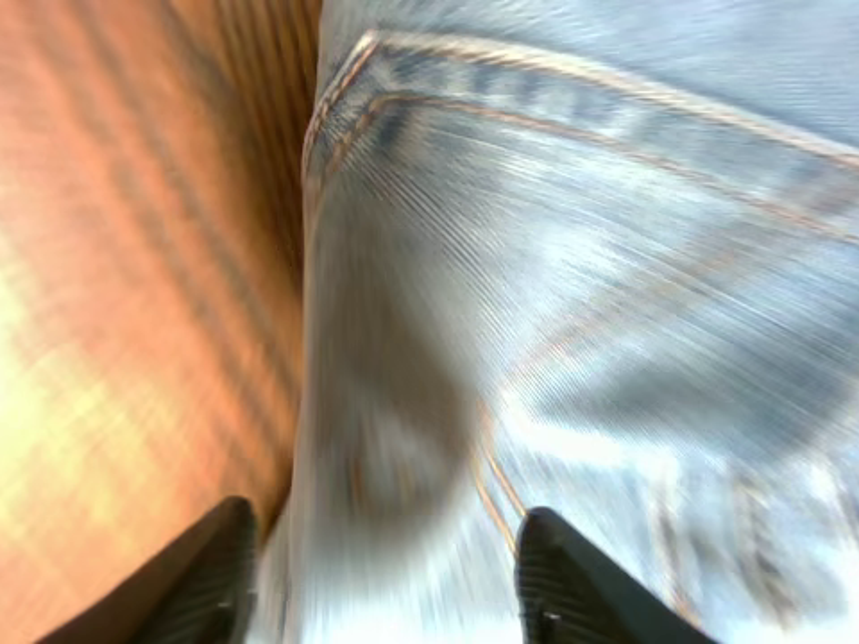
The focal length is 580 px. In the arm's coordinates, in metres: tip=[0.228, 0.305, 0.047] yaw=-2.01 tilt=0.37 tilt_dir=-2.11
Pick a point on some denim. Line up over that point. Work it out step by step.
Denim: pixel (634, 240)
Spot straight below the gripper: (301, 348)
Offset right in the image ≈ 0.094 m
Offset up in the image ≈ 0.020 m
Image right, in the arm's axes = (cos(yaw), sin(yaw)) = (cos(-2.01), sin(-2.01)) = (-0.425, -0.905)
Image up, in the arm's axes = (-sin(yaw), cos(yaw)) = (0.905, -0.425)
Move = offset right × image right + offset up × image up = 0.094 × (-0.425, -0.905) + 0.020 × (0.905, -0.425) = (-0.022, -0.094) m
Target = tip + move = (0.228, 0.305) + (-0.022, -0.094) = (0.206, 0.211) m
Distance to move = √((-0.022)² + (-0.094)²) = 0.097 m
Lined up before moving (within 0.02 m)? 0.097 ≥ 0.02, so no
